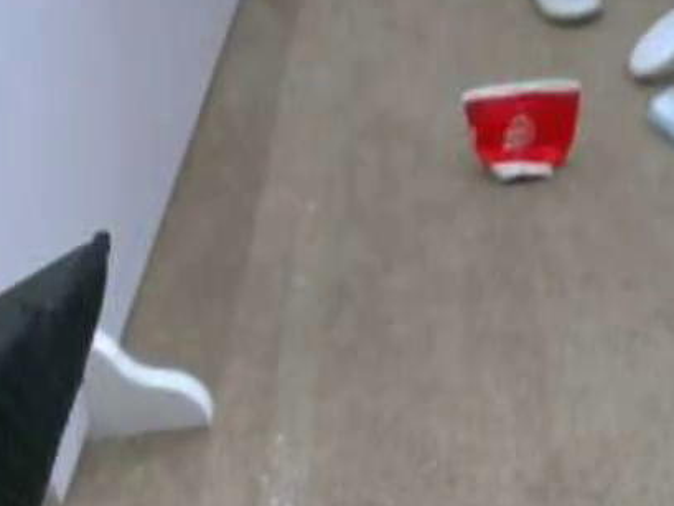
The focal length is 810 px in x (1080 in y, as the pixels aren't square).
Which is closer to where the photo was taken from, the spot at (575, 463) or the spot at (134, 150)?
It looks like the spot at (575, 463) is nearer.

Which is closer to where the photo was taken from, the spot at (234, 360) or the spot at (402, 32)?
It looks like the spot at (234, 360) is nearer.

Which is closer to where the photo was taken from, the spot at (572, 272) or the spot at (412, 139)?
It looks like the spot at (572, 272) is nearer.

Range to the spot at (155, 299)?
Roughly 1092mm.

